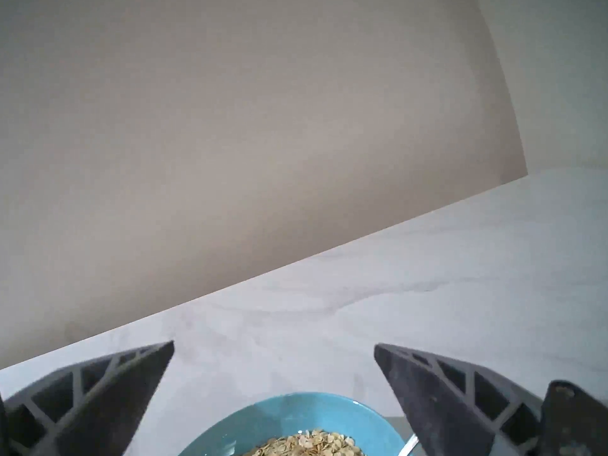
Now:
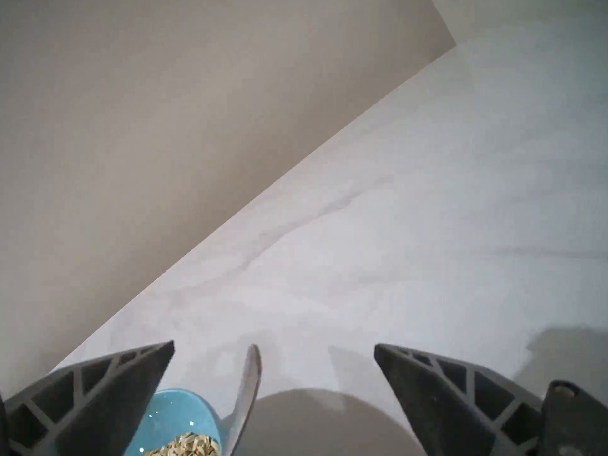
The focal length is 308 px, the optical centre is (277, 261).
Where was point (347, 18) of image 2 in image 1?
[444, 123]
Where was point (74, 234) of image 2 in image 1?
[151, 228]
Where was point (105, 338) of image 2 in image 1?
[159, 331]
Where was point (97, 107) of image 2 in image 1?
[214, 130]
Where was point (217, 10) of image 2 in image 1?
[342, 84]
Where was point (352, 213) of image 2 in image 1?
[440, 297]
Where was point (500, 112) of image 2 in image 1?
[566, 253]
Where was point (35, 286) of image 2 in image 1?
[94, 261]
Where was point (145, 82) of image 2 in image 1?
[262, 124]
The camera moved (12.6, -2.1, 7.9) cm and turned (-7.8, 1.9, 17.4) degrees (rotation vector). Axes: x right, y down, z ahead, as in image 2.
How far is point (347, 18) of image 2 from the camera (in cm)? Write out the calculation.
In image 1: (444, 123)
Lens distortion: too large to triangulate
Estimated depth ≈ 70.0 cm
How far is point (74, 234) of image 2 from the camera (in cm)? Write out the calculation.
In image 1: (151, 228)
Lens distortion: too large to triangulate
Estimated depth ≈ 82.2 cm
